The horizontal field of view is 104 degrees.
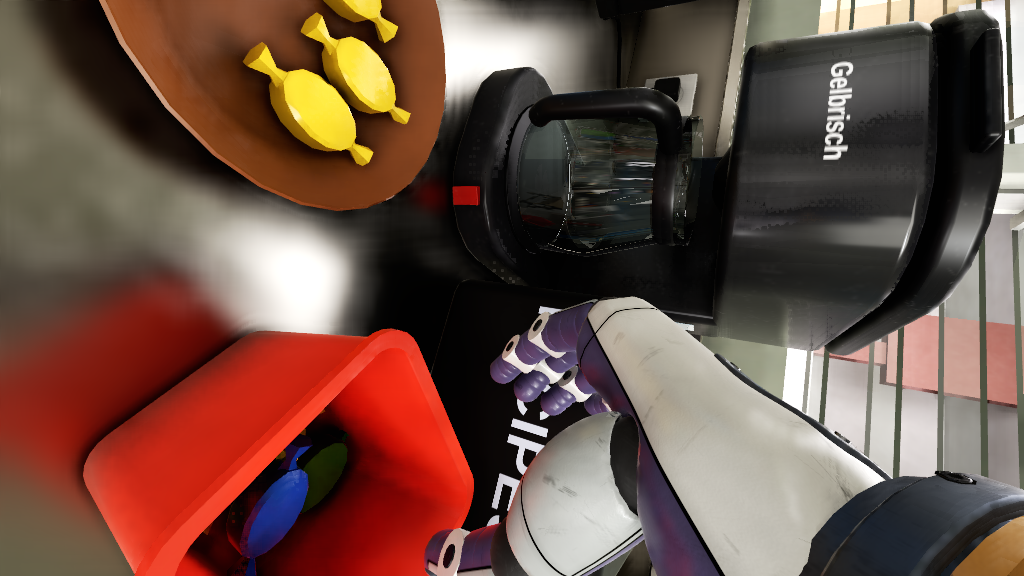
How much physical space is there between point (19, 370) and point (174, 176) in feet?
0.27

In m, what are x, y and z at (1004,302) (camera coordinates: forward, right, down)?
(2.318, 2.832, 0.083)

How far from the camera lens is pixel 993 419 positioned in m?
2.28

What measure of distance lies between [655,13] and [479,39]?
1.994 ft

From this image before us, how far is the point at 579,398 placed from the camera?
0.21 metres

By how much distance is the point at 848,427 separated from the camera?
9.632 feet

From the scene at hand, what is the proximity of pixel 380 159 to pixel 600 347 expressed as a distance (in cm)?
18.2

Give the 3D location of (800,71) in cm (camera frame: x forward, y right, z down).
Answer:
(23.7, 17.0, -12.7)

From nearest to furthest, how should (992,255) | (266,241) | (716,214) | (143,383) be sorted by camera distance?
(143,383) → (266,241) → (716,214) → (992,255)

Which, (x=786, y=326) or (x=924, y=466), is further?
(x=924, y=466)

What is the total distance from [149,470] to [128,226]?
9.1 cm

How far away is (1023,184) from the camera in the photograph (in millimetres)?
527

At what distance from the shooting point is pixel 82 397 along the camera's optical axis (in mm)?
148

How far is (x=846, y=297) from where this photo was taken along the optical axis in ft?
0.80

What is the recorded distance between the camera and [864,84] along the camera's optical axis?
0.22 m

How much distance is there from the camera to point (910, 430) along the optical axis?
2.80m

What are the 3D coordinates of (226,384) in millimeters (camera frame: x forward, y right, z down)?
(159, -112, 38)

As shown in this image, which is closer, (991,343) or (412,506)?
(412,506)

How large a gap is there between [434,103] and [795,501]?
0.861 feet

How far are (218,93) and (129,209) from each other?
6.0 centimetres

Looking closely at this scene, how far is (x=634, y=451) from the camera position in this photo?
0.09 metres

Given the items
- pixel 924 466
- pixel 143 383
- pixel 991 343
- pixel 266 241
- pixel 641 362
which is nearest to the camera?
pixel 641 362

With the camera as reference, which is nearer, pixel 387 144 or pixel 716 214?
pixel 387 144
